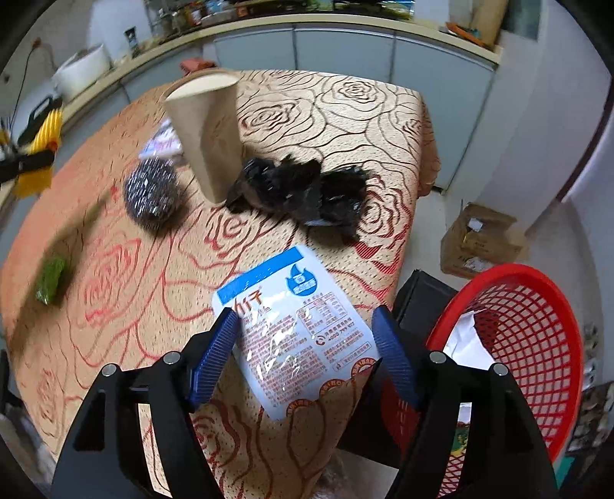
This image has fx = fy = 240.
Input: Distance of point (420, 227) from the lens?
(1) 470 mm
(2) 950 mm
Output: 2
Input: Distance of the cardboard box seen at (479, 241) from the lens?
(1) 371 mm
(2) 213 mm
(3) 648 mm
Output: 3
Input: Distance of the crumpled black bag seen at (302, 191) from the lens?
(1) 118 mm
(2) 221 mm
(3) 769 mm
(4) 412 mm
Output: 1
